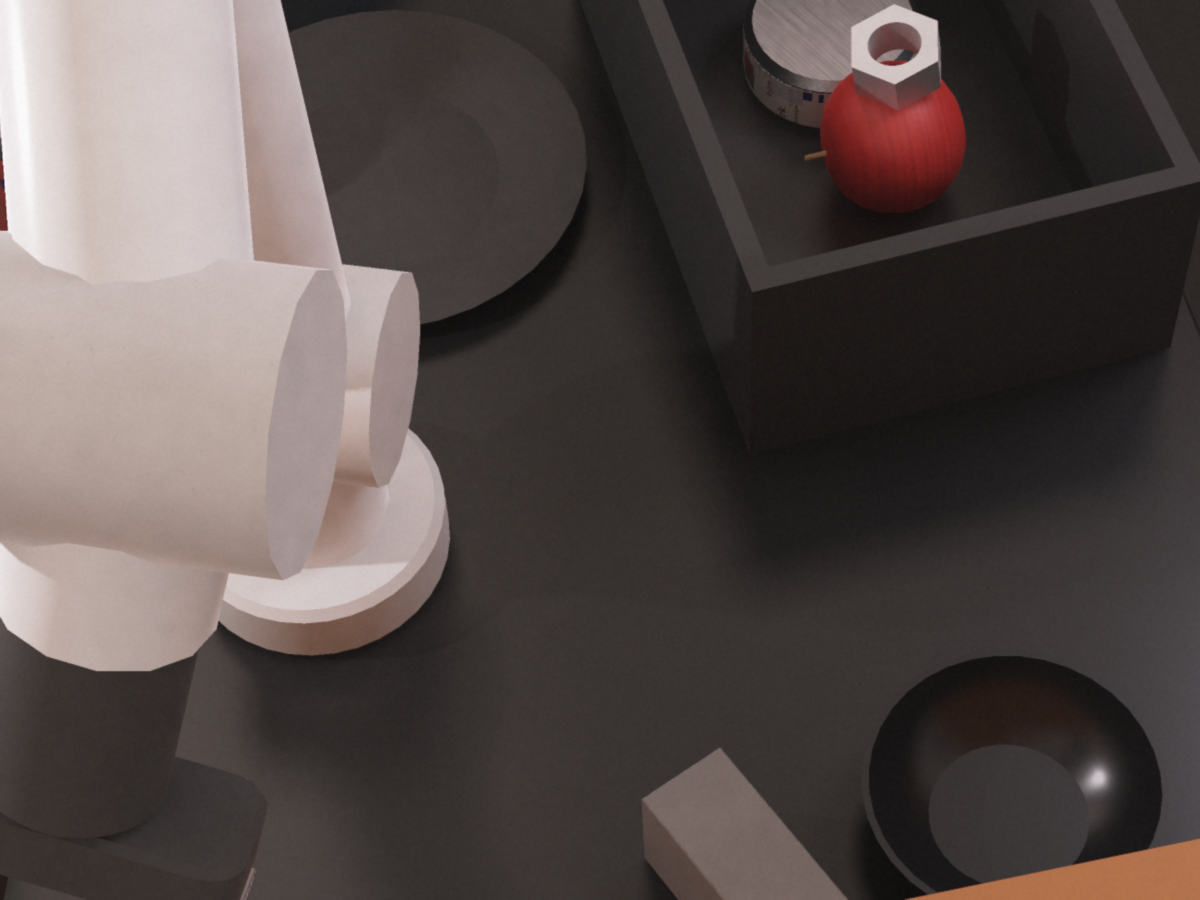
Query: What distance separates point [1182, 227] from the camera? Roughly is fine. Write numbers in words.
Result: One hundred twenty-one centimetres.
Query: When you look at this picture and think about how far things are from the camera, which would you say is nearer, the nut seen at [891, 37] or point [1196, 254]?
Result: The nut seen at [891, 37].
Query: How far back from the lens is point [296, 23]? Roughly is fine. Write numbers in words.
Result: One hundred forty-two centimetres.
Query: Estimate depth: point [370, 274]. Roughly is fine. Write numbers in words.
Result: One hundred eleven centimetres.
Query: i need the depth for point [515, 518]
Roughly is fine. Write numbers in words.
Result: One hundred twenty-five centimetres.
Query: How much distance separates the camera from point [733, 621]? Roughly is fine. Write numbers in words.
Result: One hundred twenty-two centimetres.
